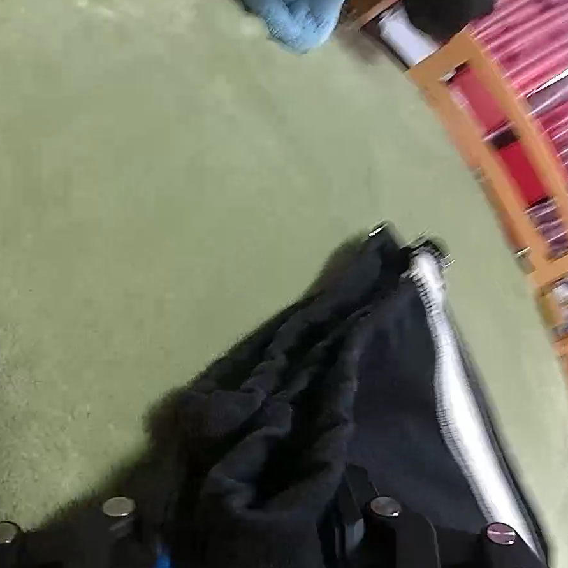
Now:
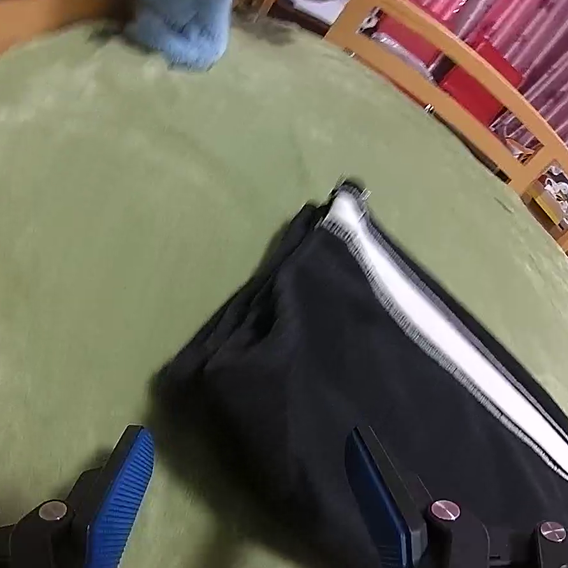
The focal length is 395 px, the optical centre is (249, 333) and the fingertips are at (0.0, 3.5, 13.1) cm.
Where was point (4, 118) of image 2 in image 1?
[83, 5]
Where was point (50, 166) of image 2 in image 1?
[119, 69]
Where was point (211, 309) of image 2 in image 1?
[264, 312]
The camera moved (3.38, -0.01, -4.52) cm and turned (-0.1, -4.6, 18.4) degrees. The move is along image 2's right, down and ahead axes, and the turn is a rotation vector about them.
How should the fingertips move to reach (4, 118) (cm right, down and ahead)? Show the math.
In image 1: (83, 5)
Lens distortion: too large to triangulate
Depth by eye: about 20.4 cm
Right of the camera: about -16.9 cm
Down from the camera: about -14.9 cm
From the fingertips = (right, down, depth) - fingertips = (-16.9, -14.9, 20.4) - (0.0, 3.5, 13.1) = (-16.9, -18.4, 7.3) cm
If I closed now, would that point be between the fingertips? no
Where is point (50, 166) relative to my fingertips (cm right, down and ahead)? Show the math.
In image 1: (119, 69)
Lens distortion: too large to triangulate
Depth by eye: about 19.9 cm
Right of the camera: about -11.9 cm
Down from the camera: about -9.9 cm
From the fingertips = (right, down, depth) - fingertips = (-11.9, -9.9, 19.9) - (0.0, 3.5, 13.1) = (-11.9, -13.4, 6.8) cm
If I closed now, would that point be between the fingertips? no
